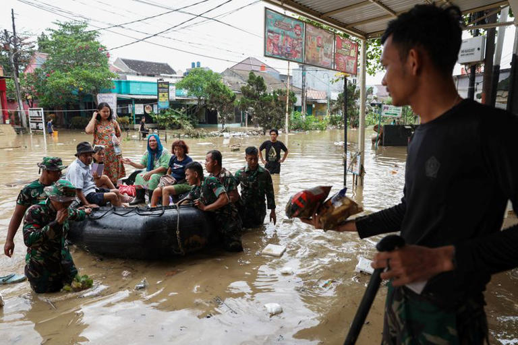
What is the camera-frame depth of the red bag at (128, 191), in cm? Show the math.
Opposite edges: (118, 189), (135, 191)
Actual span parallel to the image plane ≈ 38.3 cm
Span in pixels = √((135 − 118)² + (191 − 189)²) = 17 px
Focal length ≈ 350 px
Distance from the camera = focal length × actual span ÷ span in pixels = 350 × 38.3 ÷ 17 = 788.5 cm
